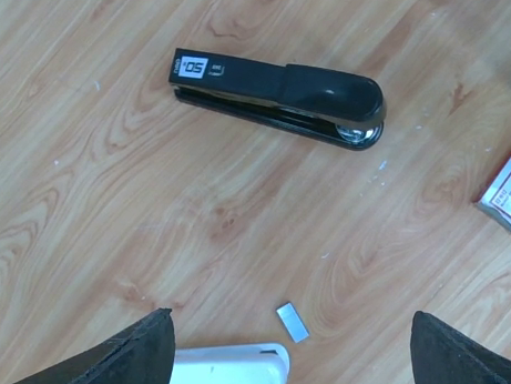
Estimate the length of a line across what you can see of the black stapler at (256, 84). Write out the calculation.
Real size ≈ 14.4 cm
Edge pixels: (173, 61), (382, 120)
Size in the image = sqrt((382 - 173)^2 + (120 - 61)^2) = 217 px
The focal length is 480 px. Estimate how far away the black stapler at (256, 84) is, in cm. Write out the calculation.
Distance from the camera = focal length * real size / size in the image = 480 * 14.4 / 217 = 31.9 cm
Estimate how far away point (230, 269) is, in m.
0.36
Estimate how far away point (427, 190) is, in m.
0.36
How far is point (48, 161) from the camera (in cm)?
35.6
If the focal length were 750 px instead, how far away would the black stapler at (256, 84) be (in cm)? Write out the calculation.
Distance from the camera = focal length * real size / size in the image = 750 * 14.4 / 217 = 49.8 cm
